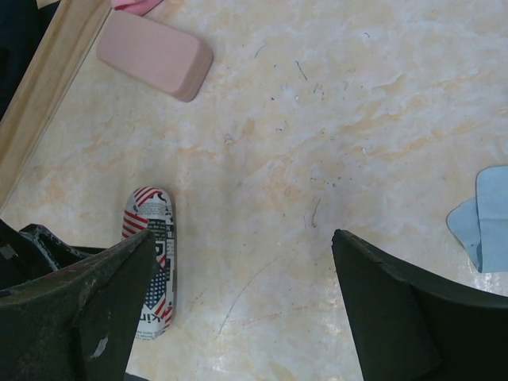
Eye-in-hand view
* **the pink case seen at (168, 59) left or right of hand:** Left.
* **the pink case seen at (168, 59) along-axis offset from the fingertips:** 10 inches.
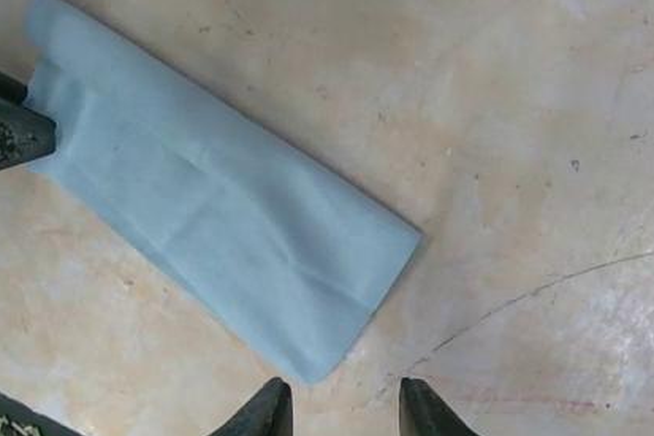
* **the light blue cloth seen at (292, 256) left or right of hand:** Left.
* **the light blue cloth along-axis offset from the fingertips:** 2 inches.
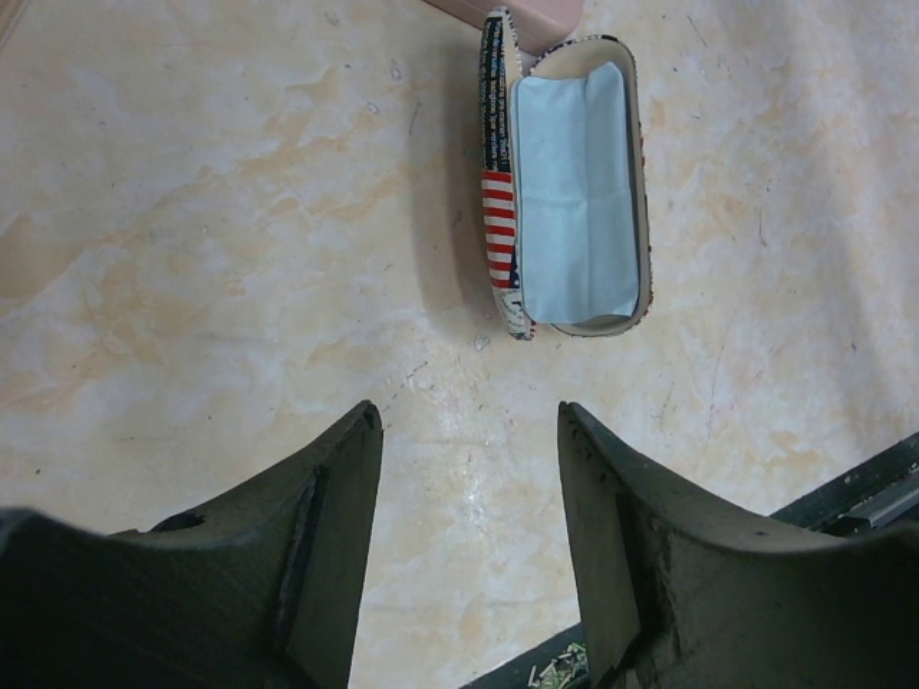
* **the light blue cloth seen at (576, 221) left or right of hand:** Right.
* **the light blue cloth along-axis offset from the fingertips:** 7 inches.
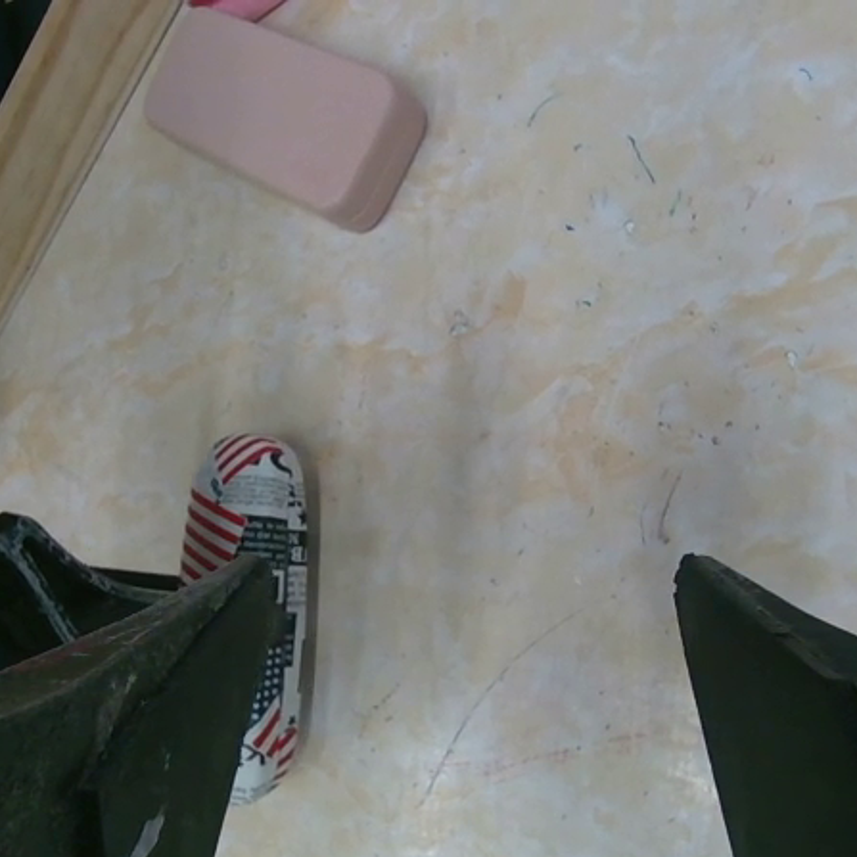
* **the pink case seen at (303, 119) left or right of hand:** Left.
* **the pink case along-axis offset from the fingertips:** 10 inches.
